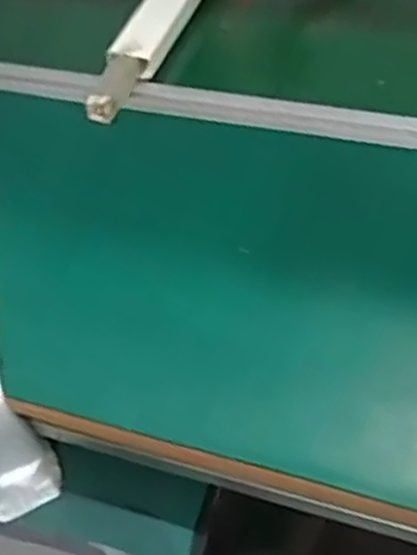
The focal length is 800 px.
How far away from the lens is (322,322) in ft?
1.696

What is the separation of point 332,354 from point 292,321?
0.034 meters

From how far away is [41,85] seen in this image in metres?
0.698

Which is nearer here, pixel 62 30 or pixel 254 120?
pixel 254 120

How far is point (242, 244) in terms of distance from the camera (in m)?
0.569

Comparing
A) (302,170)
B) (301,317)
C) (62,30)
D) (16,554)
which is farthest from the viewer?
(62,30)

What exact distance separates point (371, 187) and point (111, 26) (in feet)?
1.316

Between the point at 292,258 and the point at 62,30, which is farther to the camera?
the point at 62,30

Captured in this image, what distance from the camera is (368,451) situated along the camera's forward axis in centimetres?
44.7

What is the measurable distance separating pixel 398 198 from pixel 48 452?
0.317m

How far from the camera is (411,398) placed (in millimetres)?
478

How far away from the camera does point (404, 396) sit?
0.479 metres

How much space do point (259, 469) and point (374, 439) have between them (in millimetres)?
67

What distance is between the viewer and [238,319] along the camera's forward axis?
528mm

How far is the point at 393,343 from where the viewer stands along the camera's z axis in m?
0.507

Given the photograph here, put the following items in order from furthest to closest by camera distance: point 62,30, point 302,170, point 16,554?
1. point 62,30
2. point 302,170
3. point 16,554

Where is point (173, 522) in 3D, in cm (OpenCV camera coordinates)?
(-2.2, 15.9, 50.4)

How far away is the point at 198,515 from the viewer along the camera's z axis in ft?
1.662

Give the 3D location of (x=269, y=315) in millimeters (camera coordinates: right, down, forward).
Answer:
(39, 25, 525)

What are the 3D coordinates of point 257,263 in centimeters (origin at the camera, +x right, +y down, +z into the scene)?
(3.3, -0.9, 55.2)

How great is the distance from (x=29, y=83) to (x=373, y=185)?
30.7cm

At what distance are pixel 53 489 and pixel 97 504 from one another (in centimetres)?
3.2

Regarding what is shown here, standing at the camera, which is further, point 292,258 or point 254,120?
point 254,120
